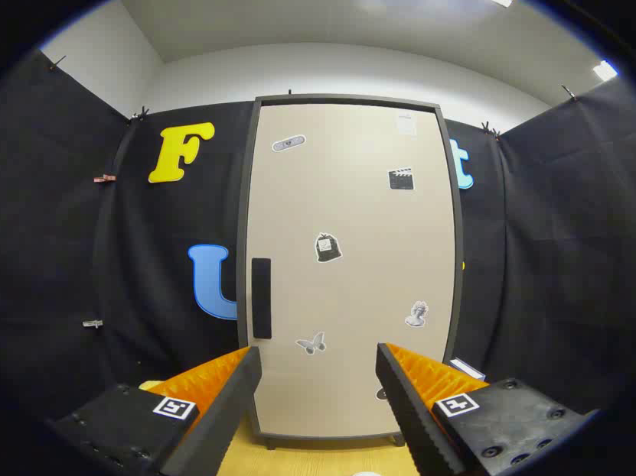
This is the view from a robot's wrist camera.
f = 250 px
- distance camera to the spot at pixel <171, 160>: 35.7 in
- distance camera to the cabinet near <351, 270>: 15.4 in
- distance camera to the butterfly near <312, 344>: 14.9 in
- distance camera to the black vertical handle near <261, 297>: 15.0 in
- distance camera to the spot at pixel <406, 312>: 15.0 in
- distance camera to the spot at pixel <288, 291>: 15.3 in
